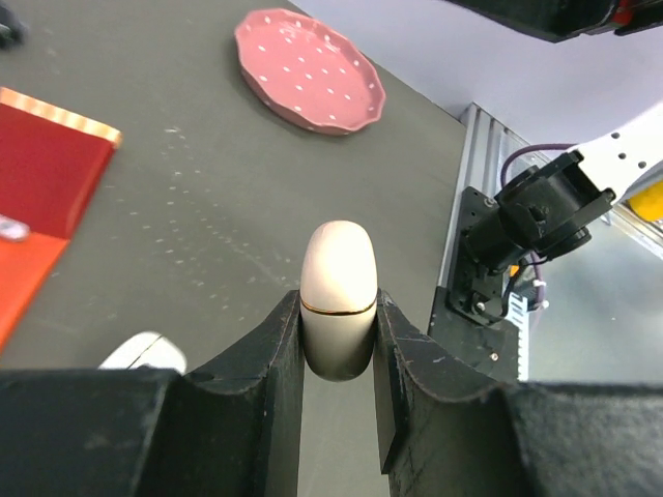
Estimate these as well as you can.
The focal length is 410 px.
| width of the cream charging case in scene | 2.2 centimeters |
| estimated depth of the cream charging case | 11.2 centimeters |
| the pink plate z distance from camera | 50.3 centimeters |
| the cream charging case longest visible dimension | 4.9 centimeters |
